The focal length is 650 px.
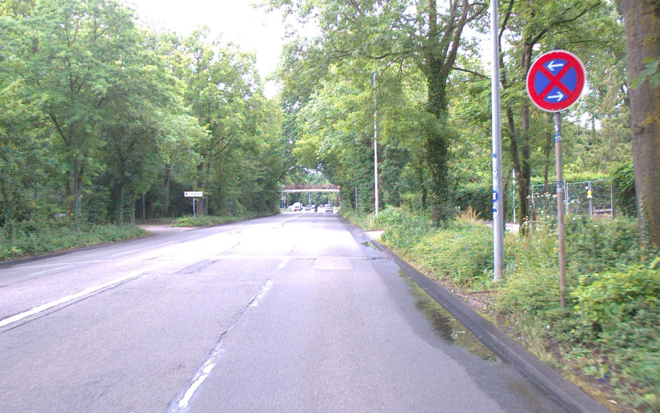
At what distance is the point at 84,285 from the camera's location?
1215 cm

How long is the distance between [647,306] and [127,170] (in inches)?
1273

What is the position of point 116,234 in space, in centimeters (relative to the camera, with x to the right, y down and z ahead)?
(-1047, 128, 3221)

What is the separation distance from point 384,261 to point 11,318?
10.4m

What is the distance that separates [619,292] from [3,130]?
20.2 meters

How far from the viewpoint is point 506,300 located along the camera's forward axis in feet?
27.9

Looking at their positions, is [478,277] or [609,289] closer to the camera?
[609,289]

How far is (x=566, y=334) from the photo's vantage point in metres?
6.23

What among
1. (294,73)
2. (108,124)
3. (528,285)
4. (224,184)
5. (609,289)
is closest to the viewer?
(609,289)

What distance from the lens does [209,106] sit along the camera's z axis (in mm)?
59141

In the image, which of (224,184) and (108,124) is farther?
(224,184)

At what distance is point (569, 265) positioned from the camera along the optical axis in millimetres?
7930

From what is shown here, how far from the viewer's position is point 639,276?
19.3 feet

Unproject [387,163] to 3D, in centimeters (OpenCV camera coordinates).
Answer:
(334, -240, 3800)

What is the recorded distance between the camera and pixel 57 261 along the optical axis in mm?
20220

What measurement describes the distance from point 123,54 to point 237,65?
26362 mm

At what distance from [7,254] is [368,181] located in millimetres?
29645

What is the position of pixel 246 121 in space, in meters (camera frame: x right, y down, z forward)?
(-7.51, -7.29, 59.12)

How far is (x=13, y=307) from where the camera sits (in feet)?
31.8

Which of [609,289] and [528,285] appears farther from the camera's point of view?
[528,285]

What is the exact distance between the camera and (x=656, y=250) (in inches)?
266

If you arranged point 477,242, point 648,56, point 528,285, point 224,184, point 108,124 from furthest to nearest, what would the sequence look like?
point 224,184 > point 108,124 > point 477,242 > point 528,285 > point 648,56

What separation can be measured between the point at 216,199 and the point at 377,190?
31.2 m
